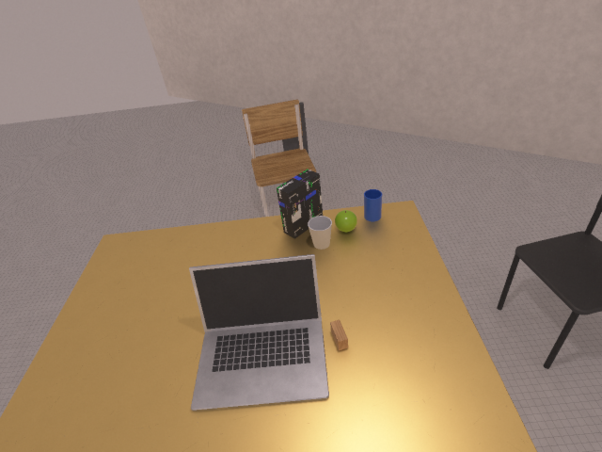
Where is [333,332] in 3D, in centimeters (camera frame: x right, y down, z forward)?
(9.0, 29.5, 104.4)

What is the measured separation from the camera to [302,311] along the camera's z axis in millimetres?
1085

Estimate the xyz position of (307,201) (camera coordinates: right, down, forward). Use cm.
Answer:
(2.2, -8.8, 138.0)

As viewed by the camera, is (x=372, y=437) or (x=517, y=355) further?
(x=517, y=355)

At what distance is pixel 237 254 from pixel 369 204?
0.52m

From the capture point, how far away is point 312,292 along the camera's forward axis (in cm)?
106.3

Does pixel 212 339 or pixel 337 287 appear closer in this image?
pixel 212 339

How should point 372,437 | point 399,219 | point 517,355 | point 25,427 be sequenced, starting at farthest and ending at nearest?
point 517,355, point 399,219, point 25,427, point 372,437

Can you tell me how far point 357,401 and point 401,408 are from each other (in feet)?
0.33

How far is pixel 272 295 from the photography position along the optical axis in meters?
1.06

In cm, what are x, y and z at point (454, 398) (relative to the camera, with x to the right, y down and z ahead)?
(36.6, 41.0, 89.7)

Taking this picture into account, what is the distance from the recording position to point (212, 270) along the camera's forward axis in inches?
40.77

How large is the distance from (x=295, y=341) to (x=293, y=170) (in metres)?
1.83

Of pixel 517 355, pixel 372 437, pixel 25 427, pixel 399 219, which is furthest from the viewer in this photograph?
pixel 517 355

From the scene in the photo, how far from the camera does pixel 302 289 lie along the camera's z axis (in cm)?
105.9

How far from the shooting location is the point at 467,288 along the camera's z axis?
231.5cm

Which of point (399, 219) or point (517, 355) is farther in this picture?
point (517, 355)

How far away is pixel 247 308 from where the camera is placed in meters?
1.08

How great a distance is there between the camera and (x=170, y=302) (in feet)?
4.04

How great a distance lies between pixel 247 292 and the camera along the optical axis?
1.06 metres

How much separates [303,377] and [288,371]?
1.70 inches

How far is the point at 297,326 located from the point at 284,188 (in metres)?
0.48

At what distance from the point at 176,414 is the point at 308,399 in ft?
1.08
